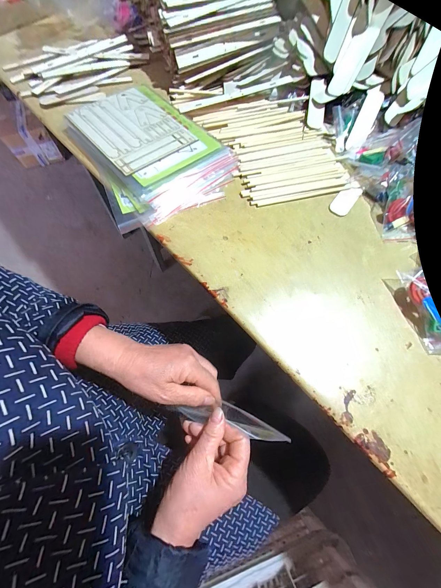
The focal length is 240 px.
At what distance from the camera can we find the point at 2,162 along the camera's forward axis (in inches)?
48.03

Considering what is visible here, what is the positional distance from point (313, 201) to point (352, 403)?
27.4 centimetres

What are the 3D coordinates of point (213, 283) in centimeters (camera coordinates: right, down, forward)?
(-0.8, -1.3, 28.9)

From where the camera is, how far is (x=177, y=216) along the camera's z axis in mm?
330

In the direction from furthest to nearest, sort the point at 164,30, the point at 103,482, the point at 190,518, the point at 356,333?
the point at 164,30
the point at 356,333
the point at 190,518
the point at 103,482

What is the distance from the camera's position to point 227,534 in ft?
1.10

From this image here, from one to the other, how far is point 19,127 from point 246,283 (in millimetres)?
1537

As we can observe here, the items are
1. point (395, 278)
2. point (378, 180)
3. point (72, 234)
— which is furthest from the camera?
point (72, 234)

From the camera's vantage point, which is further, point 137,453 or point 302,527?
point 302,527

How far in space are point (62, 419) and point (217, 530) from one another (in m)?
0.32

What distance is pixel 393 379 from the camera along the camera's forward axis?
0.817 ft

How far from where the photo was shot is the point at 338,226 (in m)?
0.33

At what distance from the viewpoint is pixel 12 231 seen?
1.20m

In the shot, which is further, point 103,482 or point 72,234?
point 72,234

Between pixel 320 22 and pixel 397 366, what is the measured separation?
21.45 inches

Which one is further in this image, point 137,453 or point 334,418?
point 137,453

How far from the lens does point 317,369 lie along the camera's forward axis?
9.92 inches

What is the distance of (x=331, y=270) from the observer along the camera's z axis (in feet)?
1.00

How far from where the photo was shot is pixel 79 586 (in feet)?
0.44

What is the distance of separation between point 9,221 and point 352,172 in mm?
1554

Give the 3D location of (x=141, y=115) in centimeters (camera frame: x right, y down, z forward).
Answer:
(-12.8, -28.9, 38.1)

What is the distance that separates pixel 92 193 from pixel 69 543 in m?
1.29

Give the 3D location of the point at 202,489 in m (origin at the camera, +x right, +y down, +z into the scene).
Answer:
(-0.017, 0.186, 0.224)
